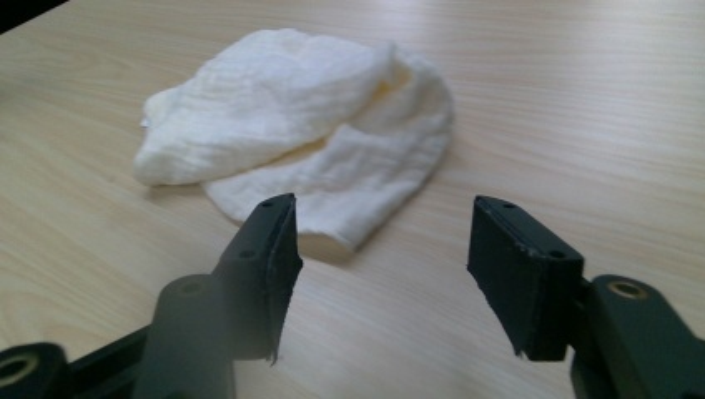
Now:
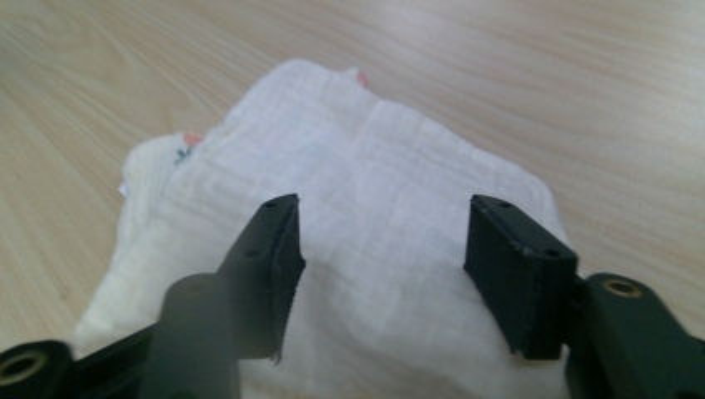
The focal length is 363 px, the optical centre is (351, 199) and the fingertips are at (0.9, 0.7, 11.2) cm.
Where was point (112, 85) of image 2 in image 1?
[122, 79]
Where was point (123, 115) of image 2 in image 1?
[134, 91]
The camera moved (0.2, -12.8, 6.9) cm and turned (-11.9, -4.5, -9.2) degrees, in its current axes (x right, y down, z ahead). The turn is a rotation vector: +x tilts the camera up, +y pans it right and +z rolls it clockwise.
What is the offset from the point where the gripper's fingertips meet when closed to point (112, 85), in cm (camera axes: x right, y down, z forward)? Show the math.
Same point in image 1: (122, 79)
Lens distortion: small
Corrected for the turn = (122, 79) rotated by (11.9, 4.5, 9.2) degrees = (168, -41)
Disparity in y = -41 - 85 = -126 px
Pixels from centre = -41 - 199 = -240 px
Depth = (focal length * move down - pixels from centre * move ahead) / disparity = (363 * (-12.8) - (-240) * 6.9) / (-126) = (-4646.4 - (-1656)) / (-126) = -2990.4 / (-126) = 23.7 cm
Right of the camera ≈ -15.8 cm
Down from the camera ≈ -7.5 cm
Offset = (right, down, depth) - fingertips = (-15.8, -7.5, 23.7) - (0.9, 0.7, 11.2) = (-16.7, -8.2, 12.5) cm
Between the fingers? no
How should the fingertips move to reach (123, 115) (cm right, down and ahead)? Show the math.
Same point in image 1: (134, 91)
Lens distortion: small
Corrected for the turn = (134, 91) rotated by (11.9, 4.5, 9.2) degrees = (179, -25)
Disparity in y = -25 - 115 = -140 px
Pixels from centre = -25 - 199 = -224 px
Depth = (focal length * move down - pixels from centre * move ahead) / disparity = (363 * (-12.8) - (-224) * 6.9) / (-140) = (-4646.4 - (-1545.6)) / (-140) = -3100.8 / (-140) = 22.1 cm
Right of the camera = (x - centre x) * depth / focal length = (123 - 351) * 22.1 / 363 = -13.9 cm
Down from the camera = (y - centre y) * depth / focal length = (115 - 199) * 22.1 / 363 = -5.1 cm
Offset = (right, down, depth) - fingertips = (-13.9, -5.1, 22.1) - (0.9, 0.7, 11.2) = (-14.8, -5.8, 10.9) cm
Between the fingers? no
